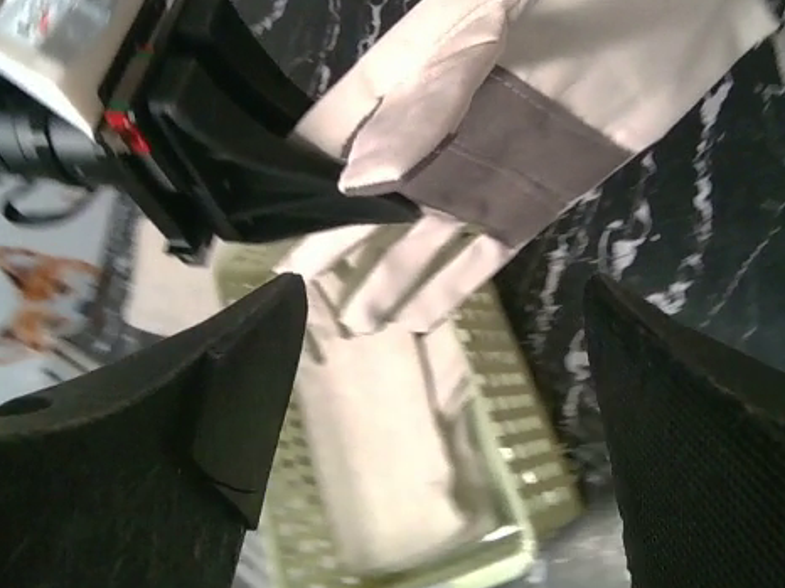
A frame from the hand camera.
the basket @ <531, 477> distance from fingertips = 11 in
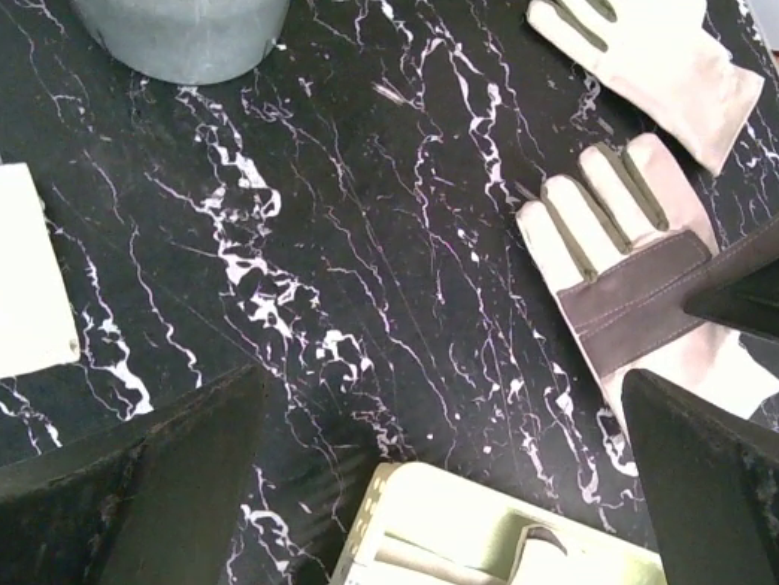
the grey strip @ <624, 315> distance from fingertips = 14 in
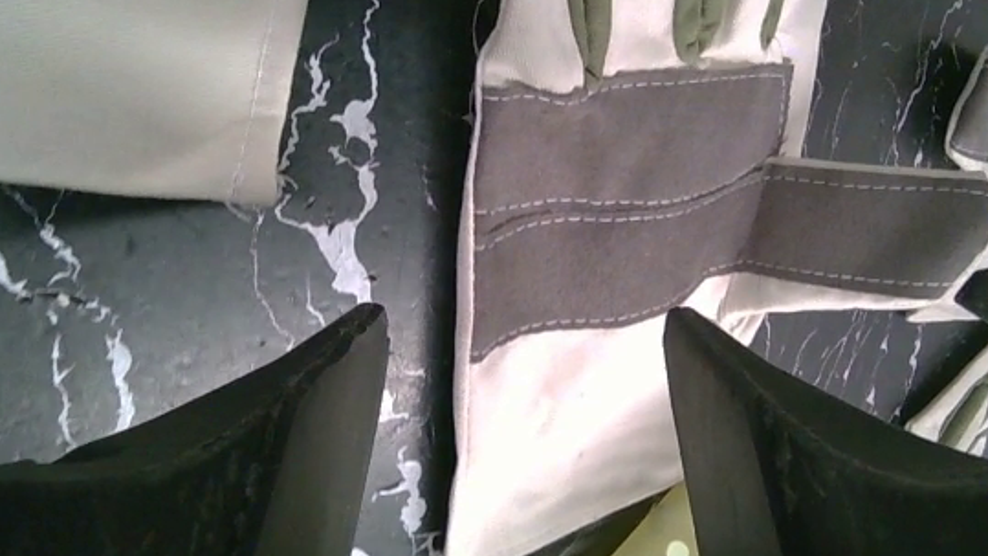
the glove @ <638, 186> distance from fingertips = 3 in
